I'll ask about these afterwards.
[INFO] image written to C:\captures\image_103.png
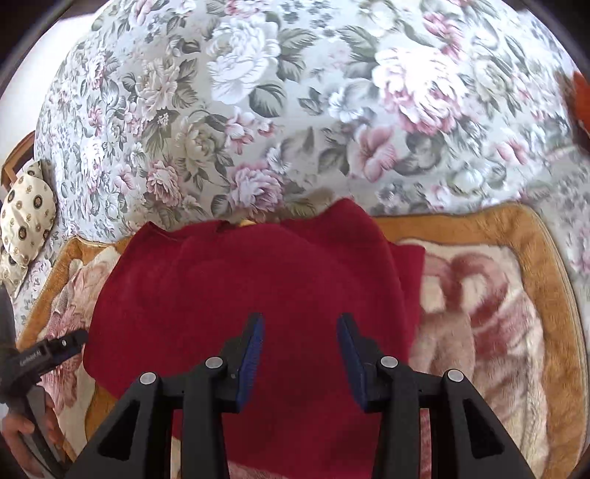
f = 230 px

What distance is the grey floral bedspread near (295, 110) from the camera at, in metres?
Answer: about 0.220 meters
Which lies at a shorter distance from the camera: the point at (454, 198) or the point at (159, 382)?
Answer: the point at (159, 382)
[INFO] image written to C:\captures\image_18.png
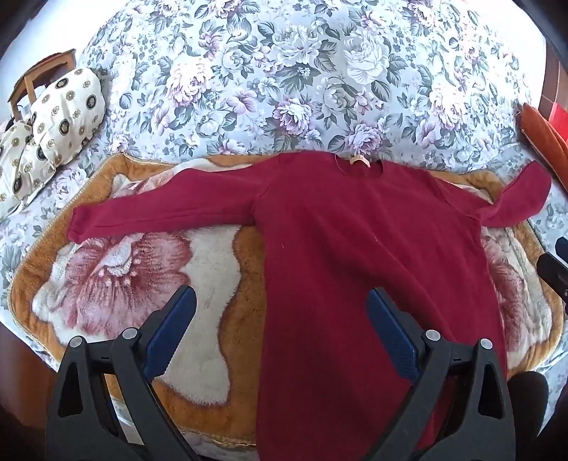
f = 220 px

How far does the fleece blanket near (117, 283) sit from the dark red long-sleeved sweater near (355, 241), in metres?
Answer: about 0.313 meters
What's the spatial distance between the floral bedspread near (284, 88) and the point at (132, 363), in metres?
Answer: about 0.464 meters
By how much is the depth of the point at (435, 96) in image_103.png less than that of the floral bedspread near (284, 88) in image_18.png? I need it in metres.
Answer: 0.198 meters
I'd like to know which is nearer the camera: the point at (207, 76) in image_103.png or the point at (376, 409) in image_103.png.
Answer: the point at (376, 409) in image_103.png
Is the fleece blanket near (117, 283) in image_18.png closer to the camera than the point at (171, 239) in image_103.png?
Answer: yes
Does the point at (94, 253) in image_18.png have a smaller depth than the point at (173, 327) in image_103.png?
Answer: no
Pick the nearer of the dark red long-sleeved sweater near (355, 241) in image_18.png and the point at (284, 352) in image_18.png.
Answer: the point at (284, 352) in image_18.png
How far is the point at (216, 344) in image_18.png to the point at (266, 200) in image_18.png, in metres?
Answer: about 0.193 meters
